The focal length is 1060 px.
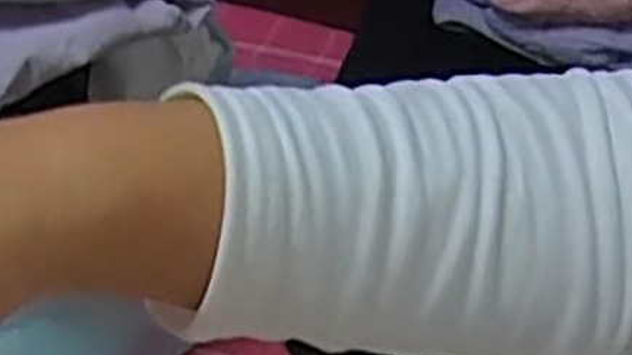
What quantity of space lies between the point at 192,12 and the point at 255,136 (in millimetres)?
519

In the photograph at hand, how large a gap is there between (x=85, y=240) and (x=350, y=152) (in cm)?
7.0

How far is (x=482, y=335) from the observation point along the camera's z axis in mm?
312

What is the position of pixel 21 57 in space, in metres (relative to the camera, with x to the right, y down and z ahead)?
(-0.191, -0.078, 0.701)

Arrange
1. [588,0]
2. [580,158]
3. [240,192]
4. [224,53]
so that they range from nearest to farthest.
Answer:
[240,192]
[580,158]
[224,53]
[588,0]

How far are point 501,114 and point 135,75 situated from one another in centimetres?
65.7

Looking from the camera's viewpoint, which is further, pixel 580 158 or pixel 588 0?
pixel 588 0

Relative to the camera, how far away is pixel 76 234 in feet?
0.791

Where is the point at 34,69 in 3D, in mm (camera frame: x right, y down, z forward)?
(-185, -72, 710)

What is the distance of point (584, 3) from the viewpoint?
44.50 inches

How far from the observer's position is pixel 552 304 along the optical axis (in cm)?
30.8

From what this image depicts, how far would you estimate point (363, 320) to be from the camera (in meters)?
0.298

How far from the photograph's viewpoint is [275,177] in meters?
0.262

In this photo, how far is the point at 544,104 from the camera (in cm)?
31.3

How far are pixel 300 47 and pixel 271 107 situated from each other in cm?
131.6

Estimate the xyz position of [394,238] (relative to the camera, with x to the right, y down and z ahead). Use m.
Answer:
(0.021, 0.016, 0.281)

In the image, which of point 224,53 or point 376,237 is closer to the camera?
point 376,237

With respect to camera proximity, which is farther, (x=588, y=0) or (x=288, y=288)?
(x=588, y=0)

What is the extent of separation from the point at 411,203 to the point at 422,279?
0.024 meters

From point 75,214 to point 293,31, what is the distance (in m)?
1.337

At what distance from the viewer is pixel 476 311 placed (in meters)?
0.304

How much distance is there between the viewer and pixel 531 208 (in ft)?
0.979

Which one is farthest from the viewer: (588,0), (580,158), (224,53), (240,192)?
(588,0)
